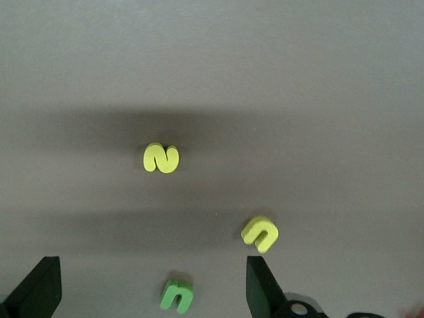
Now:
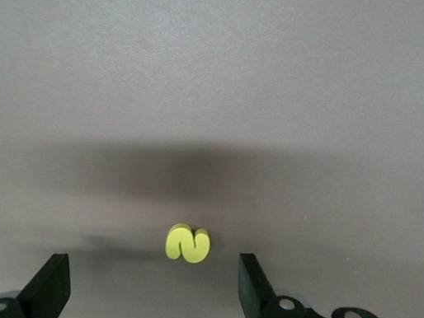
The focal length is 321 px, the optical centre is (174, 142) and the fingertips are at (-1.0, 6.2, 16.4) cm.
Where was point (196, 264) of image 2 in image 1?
[170, 174]
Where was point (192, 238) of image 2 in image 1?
[164, 153]
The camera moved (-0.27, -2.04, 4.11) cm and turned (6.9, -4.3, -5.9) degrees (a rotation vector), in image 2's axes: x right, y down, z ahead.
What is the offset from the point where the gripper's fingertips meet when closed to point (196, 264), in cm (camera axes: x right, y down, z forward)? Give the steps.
Match in image 1: (170, 174)
Lens distortion: small
With the camera's turn undone = (170, 174) rotated by (-6.9, 4.3, 5.9) degrees = (189, 214)
Disparity in y = 214 - 264 = -50 px
Pixels from centre = 214 - 142 = 72 px
Depth = (focal length * move down - pixels from centre * move ahead) / disparity = (321 * (-2.04) - 72 * 4.11) / (-50) = (-654.84 - 295.92) / (-50) = -950.76 / (-50) = 19.0 cm
Right of the camera = (x - centre x) * depth / focal length = (196 - 174) * 19.0 / 321 = 1.3 cm
Down from the camera = (y - centre y) * depth / focal length = (264 - 142) * 19.0 / 321 = 7.2 cm
Offset = (right, down, depth) - fingertips = (1.3, 7.2, 19.0) - (-1.0, 6.2, 16.4) = (2.3, 1.0, 2.6) cm
Between the fingers? no
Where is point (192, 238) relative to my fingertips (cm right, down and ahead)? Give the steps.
Match in image 1: (164, 153)
Lens distortion: small
With the camera's turn undone = (164, 153) rotated by (-6.9, 4.3, 5.9) degrees = (185, 192)
Disparity in y = 192 - 238 = -46 px
Pixels from centre = 192 - 142 = 50 px
Depth = (focal length * move down - pixels from centre * move ahead) / disparity = (321 * (-2.04) - 50 * 4.11) / (-46) = (-654.84 - 205.5) / (-46) = -860.34 / (-46) = 18.7 cm
Right of the camera = (x - centre x) * depth / focal length = (192 - 174) * 18.7 / 321 = 1.0 cm
Down from the camera = (y - centre y) * depth / focal length = (238 - 142) * 18.7 / 321 = 5.6 cm
Offset = (right, down, depth) - fingertips = (1.0, 5.6, 18.7) - (-1.0, 6.2, 16.4) = (2.0, -0.6, 2.3) cm
Between the fingers? no
